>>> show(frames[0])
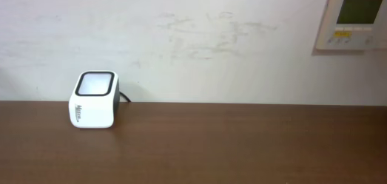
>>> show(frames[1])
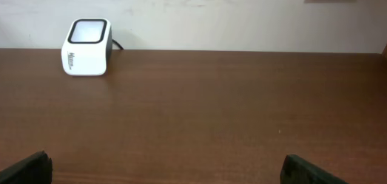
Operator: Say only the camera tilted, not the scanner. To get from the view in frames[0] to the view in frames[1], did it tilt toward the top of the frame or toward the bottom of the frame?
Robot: Toward the bottom of the frame.
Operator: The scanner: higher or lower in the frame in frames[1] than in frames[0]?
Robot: Higher.
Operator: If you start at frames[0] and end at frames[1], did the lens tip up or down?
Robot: Down.
